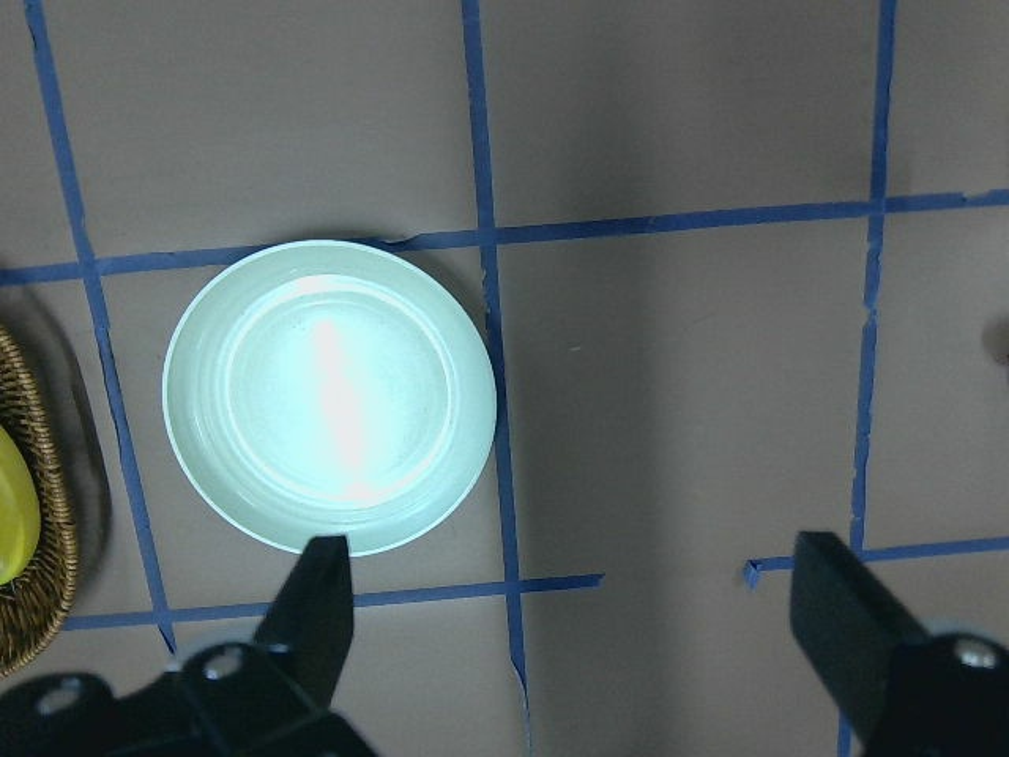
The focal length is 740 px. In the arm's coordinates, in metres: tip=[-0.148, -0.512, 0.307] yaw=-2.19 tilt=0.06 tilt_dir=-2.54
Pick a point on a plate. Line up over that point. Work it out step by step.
Plate: at (331, 406)
Where the gripper would land: (516, 326)
Gap right in the image ≈ -0.117 m
Gap up in the image ≈ -0.046 m
Image right, in the arm's axes = (cos(yaw), sin(yaw)) = (cos(-2.19), sin(-2.19)) = (-0.580, -0.814)
Image up, in the arm's axes = (-sin(yaw), cos(yaw)) = (0.814, -0.580)
Move = gap right · image right + gap up · image up = -0.117 · (-0.580, -0.814) + (-0.046) · (0.814, -0.580) = (0.030, 0.122) m
New position = tip + move = (-0.148, -0.512) + (0.030, 0.122) = (-0.118, -0.390) m
Distance to move = √(0.030² + 0.122²) = 0.126 m
Already lined up (within 0.02 m)? 0.126 ≥ 0.02, so no
